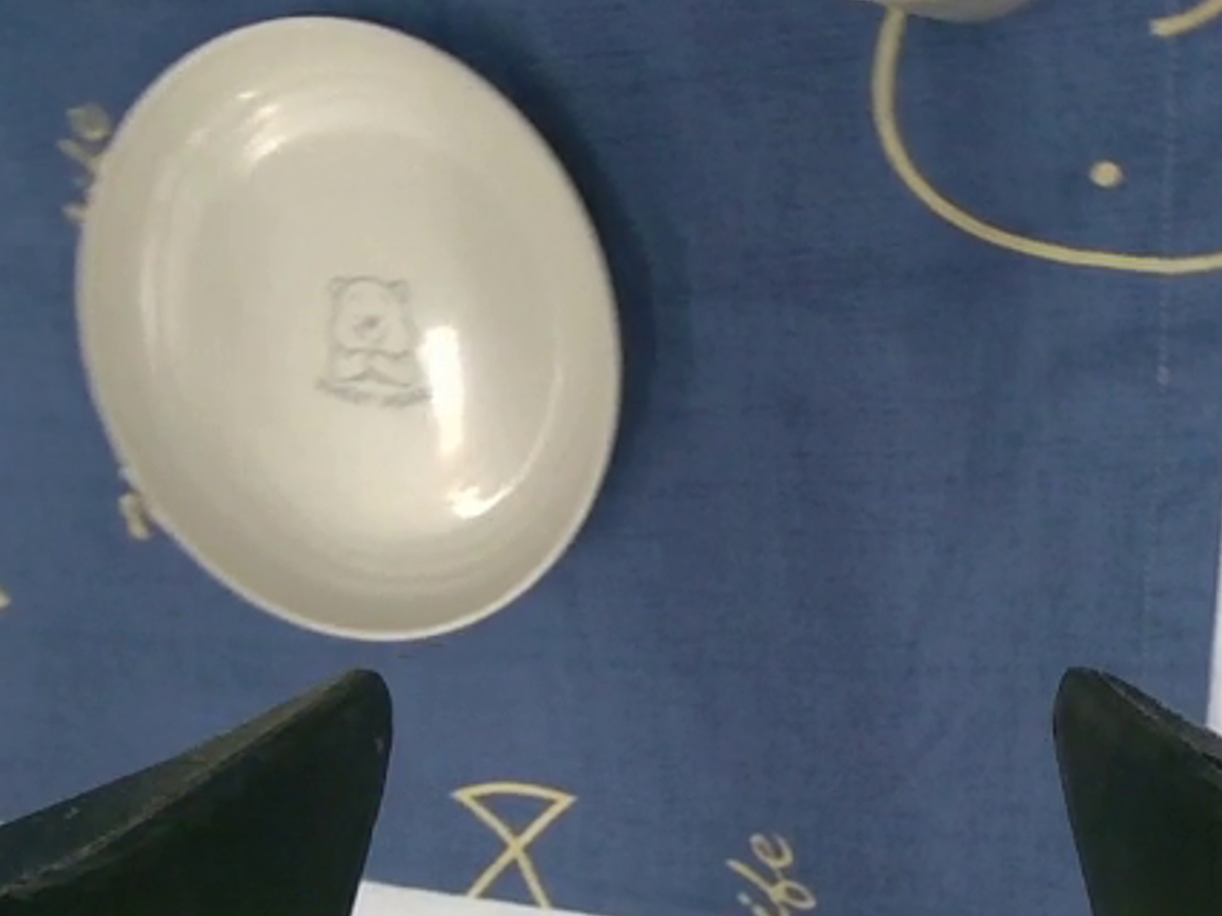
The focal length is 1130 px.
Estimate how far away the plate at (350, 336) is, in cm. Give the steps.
True size ≈ 19.9 cm
Edges: (349, 21), (349, 634)
Apparent size = 634 - 21 = 613 px
Distance = focal length × true size / apparent size = 1130 × 19.9 / 613 = 36.7 cm
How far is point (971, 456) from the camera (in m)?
0.340
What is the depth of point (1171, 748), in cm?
11.1
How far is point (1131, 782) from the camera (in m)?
0.122
